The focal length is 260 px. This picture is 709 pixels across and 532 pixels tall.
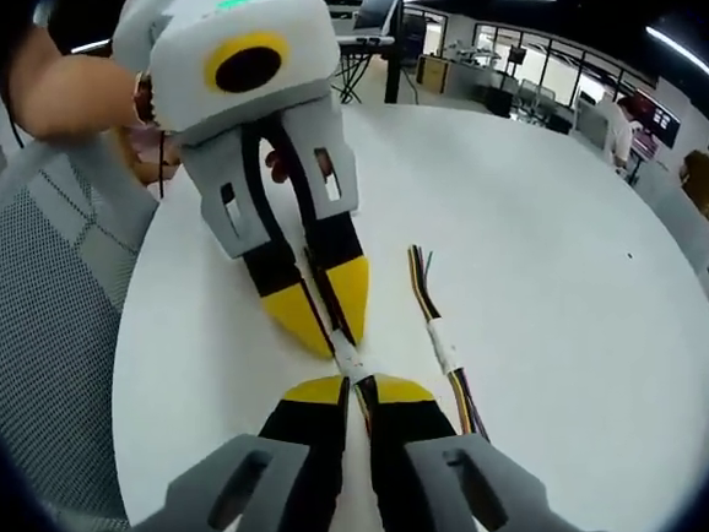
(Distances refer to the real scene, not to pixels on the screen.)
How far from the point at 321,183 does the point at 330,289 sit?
0.05 metres

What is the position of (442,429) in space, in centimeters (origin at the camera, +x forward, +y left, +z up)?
(6.5, -2.7, -5.1)

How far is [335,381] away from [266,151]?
0.976ft

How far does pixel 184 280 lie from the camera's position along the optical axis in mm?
171

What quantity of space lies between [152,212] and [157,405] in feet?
0.70

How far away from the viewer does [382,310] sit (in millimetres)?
165

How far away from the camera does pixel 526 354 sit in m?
0.14

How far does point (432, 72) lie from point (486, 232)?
526.4cm

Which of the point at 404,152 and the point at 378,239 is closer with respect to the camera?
the point at 378,239

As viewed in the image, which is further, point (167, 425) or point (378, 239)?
point (378, 239)

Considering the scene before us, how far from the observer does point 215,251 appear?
0.19 m

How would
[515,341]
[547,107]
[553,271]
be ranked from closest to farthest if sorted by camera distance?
1. [515,341]
2. [553,271]
3. [547,107]

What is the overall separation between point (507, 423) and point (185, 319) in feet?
0.72

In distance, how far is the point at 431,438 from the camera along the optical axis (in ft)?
0.20

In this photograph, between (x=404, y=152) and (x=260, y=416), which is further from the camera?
(x=404, y=152)

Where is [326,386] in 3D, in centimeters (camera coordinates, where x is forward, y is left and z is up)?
(10.1, 1.2, -5.1)

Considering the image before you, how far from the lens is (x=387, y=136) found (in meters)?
0.35

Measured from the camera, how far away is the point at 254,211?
0.11 metres

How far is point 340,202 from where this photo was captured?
0.12 m

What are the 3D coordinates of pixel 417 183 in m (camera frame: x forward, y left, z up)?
(0.267, -0.069, 0.090)

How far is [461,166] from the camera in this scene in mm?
307

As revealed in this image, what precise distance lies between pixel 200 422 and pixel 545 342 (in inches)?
9.21

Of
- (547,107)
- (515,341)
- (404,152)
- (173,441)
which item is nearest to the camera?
(173,441)
